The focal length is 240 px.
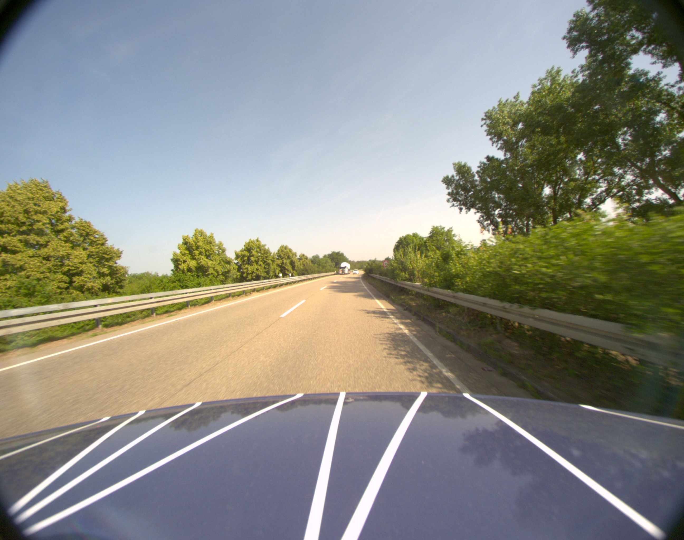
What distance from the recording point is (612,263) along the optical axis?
276 cm

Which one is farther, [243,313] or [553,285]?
[243,313]

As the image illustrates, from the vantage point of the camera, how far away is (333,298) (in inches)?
548

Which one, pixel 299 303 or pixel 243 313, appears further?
pixel 299 303

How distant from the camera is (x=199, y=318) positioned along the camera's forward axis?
9040 millimetres

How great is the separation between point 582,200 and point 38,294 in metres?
39.7

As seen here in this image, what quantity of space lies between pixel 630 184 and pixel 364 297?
2971cm

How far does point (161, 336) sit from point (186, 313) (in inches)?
185

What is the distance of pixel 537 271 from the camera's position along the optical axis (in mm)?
3332

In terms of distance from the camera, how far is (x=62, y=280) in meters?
14.7

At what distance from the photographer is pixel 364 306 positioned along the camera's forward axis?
34.7 feet

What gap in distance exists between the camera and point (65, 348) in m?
6.05

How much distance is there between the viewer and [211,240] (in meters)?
30.0

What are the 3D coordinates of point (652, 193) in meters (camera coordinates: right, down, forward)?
(23.35, -5.96, 18.14)

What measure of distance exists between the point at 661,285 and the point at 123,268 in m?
24.4

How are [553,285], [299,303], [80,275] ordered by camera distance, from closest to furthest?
[553,285] < [299,303] < [80,275]

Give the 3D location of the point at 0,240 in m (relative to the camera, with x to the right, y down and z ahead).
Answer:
(-19.99, -1.86, 14.00)

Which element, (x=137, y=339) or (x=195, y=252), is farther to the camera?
(x=195, y=252)

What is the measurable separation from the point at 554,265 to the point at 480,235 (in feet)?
8.72

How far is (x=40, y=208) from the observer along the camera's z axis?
52.6ft

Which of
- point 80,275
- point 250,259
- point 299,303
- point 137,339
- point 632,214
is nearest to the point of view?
point 137,339

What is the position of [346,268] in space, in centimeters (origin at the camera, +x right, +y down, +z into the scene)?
(86, -121, 7487)

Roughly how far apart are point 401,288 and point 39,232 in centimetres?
2202
